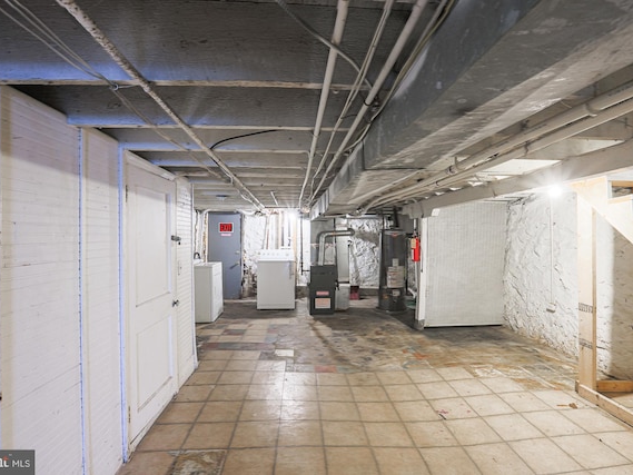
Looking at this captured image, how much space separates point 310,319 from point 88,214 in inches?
161

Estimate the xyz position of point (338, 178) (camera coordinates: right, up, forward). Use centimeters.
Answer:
(18, 49, 264)

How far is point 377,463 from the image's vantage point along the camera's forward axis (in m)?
1.99

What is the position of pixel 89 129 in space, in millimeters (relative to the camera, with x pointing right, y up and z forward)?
(-1204, 573, 1693)

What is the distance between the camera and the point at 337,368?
3.36 m

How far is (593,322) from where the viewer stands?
2.65 m

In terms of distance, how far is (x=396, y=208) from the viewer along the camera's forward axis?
19.2 feet

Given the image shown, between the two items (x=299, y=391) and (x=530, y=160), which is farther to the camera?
(x=299, y=391)

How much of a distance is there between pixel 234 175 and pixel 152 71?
1808mm

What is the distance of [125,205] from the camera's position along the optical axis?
2013mm

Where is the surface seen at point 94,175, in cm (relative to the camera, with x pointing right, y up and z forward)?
(-121, 34, 173)

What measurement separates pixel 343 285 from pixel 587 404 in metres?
3.78

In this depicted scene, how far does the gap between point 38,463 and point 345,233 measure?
5.25m

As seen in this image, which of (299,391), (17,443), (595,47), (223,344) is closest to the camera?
(595,47)

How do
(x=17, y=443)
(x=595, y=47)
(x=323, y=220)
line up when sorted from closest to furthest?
(x=595, y=47)
(x=17, y=443)
(x=323, y=220)

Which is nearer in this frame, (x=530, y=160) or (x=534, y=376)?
(x=530, y=160)

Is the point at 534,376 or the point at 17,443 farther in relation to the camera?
the point at 534,376

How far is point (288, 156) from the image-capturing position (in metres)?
2.51

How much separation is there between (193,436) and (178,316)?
3.46 ft

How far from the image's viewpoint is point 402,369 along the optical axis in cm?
335

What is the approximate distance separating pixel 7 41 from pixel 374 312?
222 inches

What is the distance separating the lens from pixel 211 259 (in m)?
7.01

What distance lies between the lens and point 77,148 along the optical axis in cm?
161
